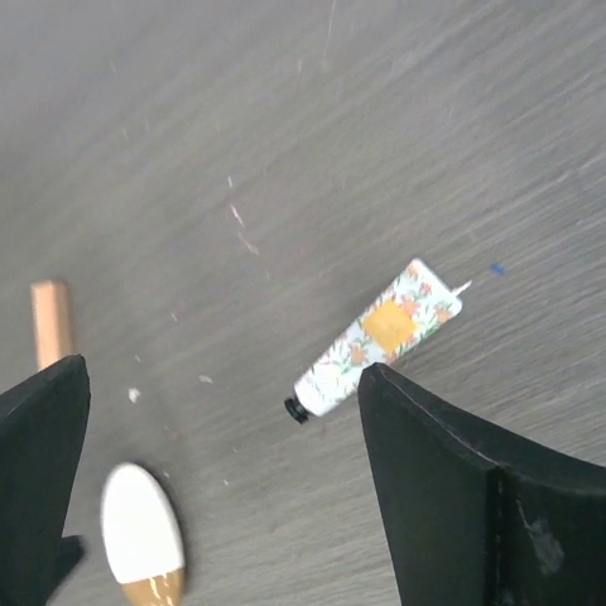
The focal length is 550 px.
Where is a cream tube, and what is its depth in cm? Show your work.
Location: (415, 303)
Edges: (304, 422), (441, 280)
Size in the image = sqrt((441 - 304)**2 + (422 - 280)**2) = 197 px
True size ~ 11.8 cm
Distance from the camera = focal length * true size / size in the image = 550 * 11.8 / 197 = 32.9 cm
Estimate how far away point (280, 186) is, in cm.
35.8
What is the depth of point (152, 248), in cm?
40.6
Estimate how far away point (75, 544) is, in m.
0.278
